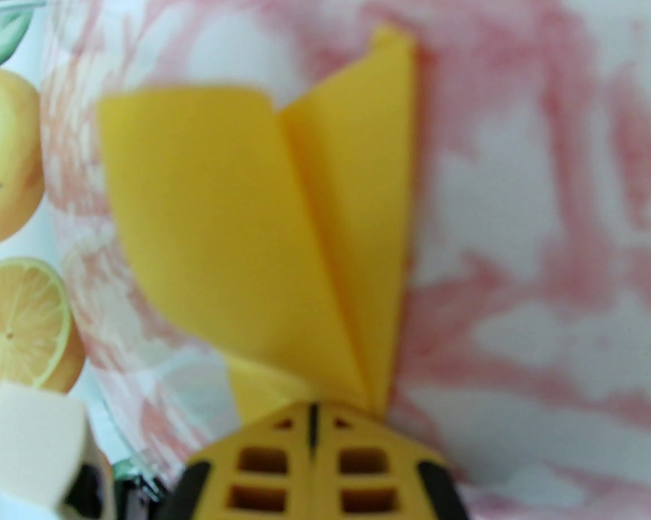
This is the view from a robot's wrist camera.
Comparing the point at x=394, y=336 and the point at x=77, y=198, the smaller distance from the camera belongs to the point at x=394, y=336.
The Euclidean distance from the point at x=230, y=17 to the point at x=75, y=53 measures 21 cm.
Between the point at x=230, y=17 and the point at x=75, y=53, the one closer to the camera is the point at x=230, y=17.
